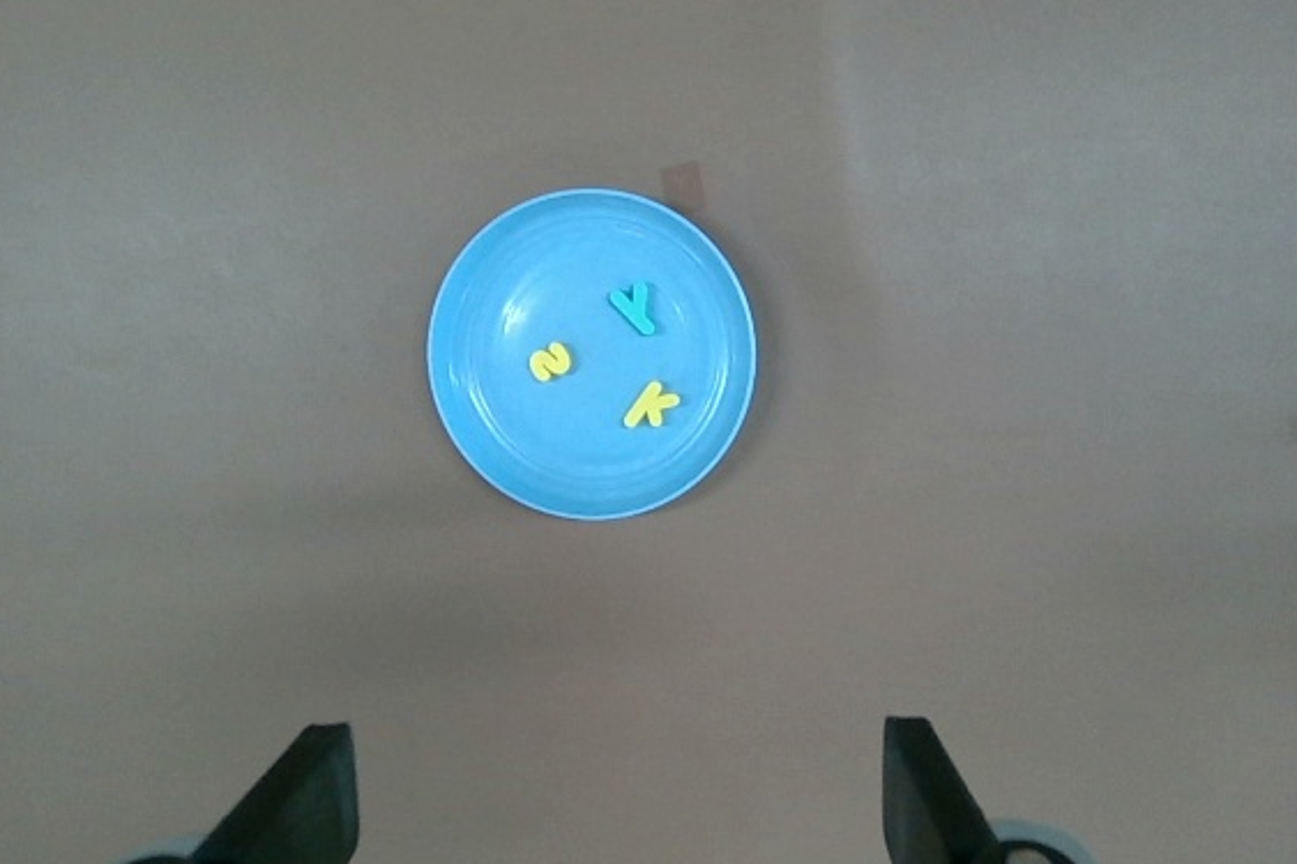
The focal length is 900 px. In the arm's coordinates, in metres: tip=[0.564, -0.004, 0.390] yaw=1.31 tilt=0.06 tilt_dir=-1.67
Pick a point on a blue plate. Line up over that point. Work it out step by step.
Blue plate: at (512, 436)
Spot straight below the gripper: (704, 439)
Error right in the picture: about -0.120 m
Error up in the picture: about 0.002 m
Picture right, in the arm's axes = (cos(yaw), sin(yaw)) = (cos(1.31), sin(1.31)) = (0.258, 0.966)
Picture up, in the arm's axes = (-sin(yaw), cos(yaw)) = (-0.966, 0.258)
Move = error right * picture right + error up * picture up = -0.120 * (0.258, 0.966) + 0.002 * (-0.966, 0.258) = (-0.033, -0.115) m
New position = tip + move = (0.564, -0.004) + (-0.033, -0.115) = (0.531, -0.119) m
Distance to move = sqrt((-0.033)^2 + (-0.115)^2) = 0.120 m
Lined up before moving (within 0.02 m)? 0.120 >= 0.02, so no
